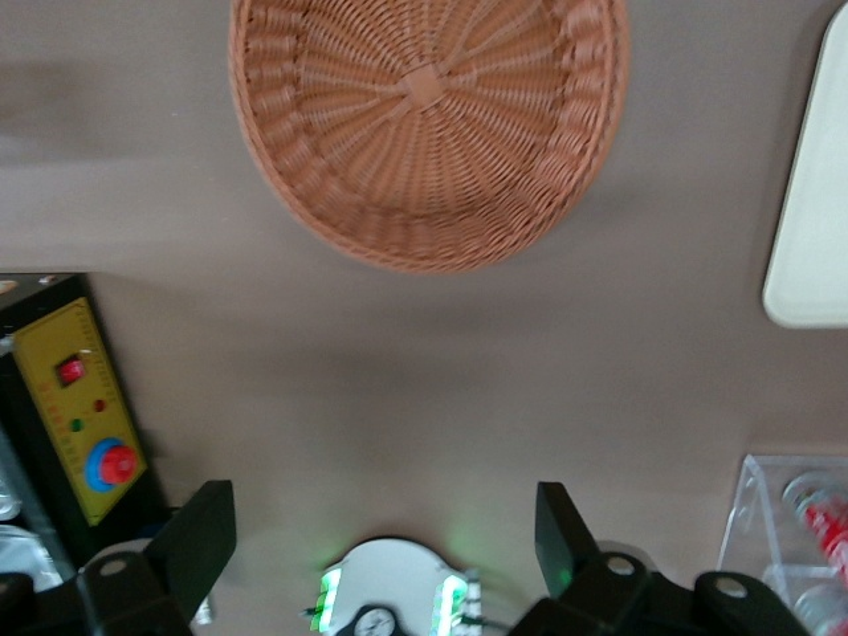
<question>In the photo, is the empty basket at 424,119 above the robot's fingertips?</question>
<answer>yes</answer>
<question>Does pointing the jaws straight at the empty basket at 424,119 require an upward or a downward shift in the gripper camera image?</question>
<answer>up</answer>
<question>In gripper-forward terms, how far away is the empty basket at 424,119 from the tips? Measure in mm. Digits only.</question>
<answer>295</answer>
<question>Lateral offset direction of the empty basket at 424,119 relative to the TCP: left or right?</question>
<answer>right</answer>
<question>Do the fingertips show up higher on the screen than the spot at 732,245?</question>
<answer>no</answer>
